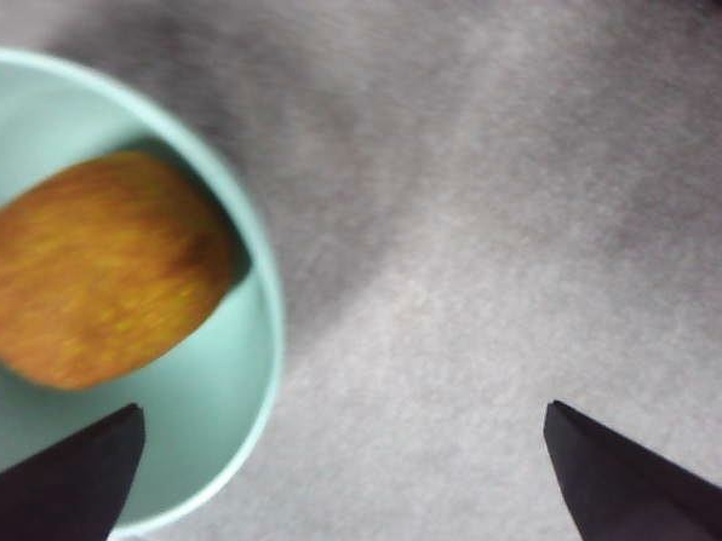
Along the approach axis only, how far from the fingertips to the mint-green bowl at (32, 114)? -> 51 mm
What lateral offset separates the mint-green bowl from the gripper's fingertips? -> 85 mm left
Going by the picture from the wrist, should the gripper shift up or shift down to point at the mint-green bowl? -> up
